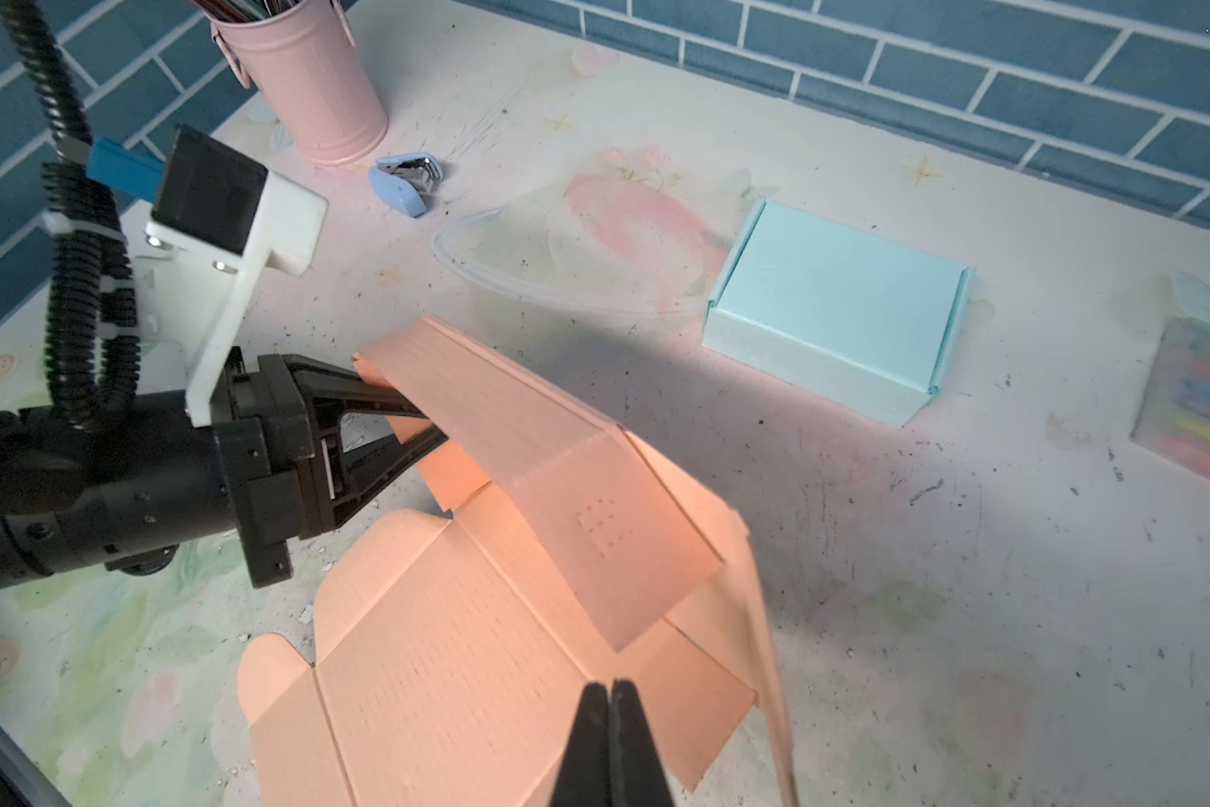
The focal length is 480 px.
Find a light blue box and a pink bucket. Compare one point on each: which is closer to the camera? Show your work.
Light blue box: pixel (834, 309), depth ≈ 32.3 cm
Pink bucket: pixel (292, 52), depth ≈ 38.6 cm
Comparison: 32.3 < 38.6
Closer to the camera: light blue box
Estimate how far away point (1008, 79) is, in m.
0.40
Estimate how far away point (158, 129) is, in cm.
51.3
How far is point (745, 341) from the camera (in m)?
0.34
